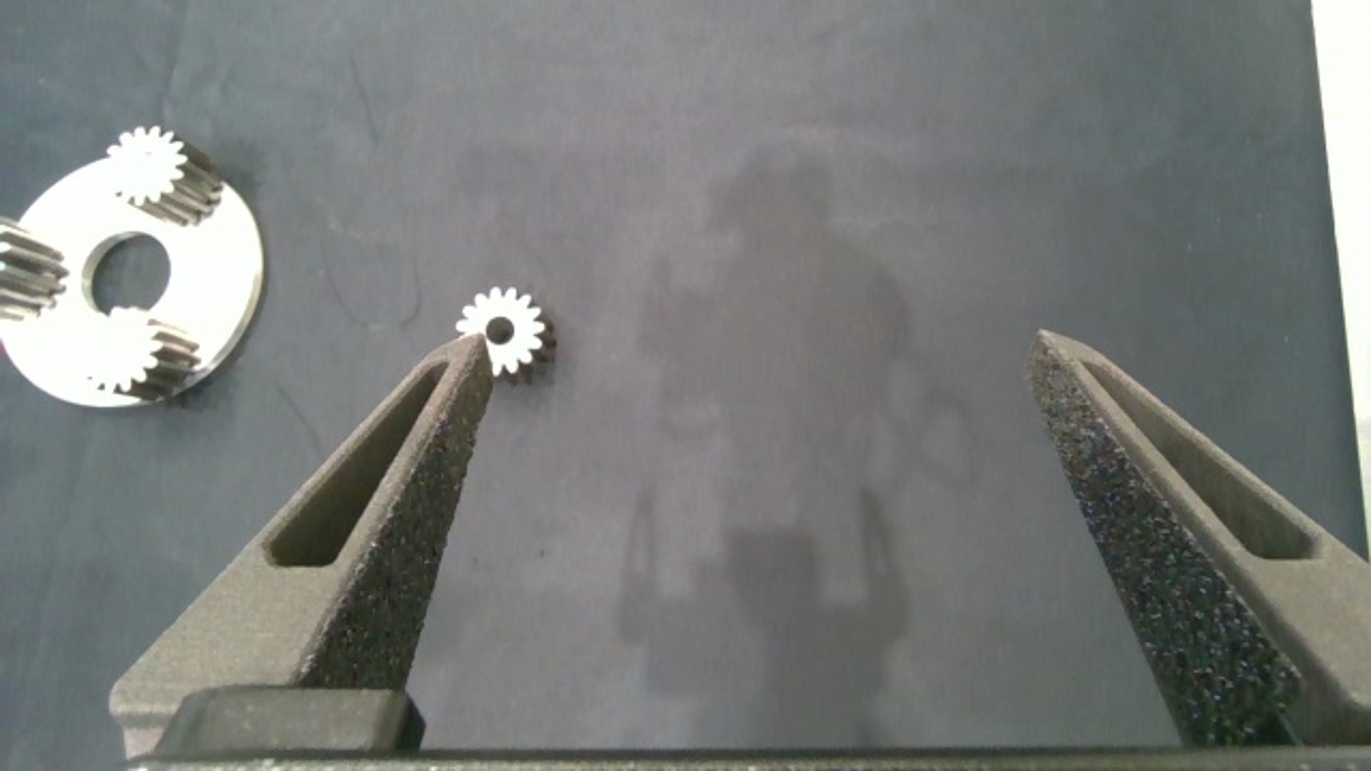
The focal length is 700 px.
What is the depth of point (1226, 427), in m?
0.326
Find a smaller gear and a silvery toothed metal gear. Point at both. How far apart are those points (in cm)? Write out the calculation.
Smaller gear: pixel (502, 318), depth ~ 33.1 cm
Silvery toothed metal gear: pixel (168, 183), depth ~ 34.2 cm
Difference in the image plane ~ 18.3 cm
Depth difference = 34.2 - 33.1 = 1.1 cm
Straight-line distance = sqrt(difference in the image plane**2 + depth difference**2) = sqrt(18.3**2 + 1.1**2) = 18.3 cm
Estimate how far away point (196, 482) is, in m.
0.350
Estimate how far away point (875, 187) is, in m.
0.357
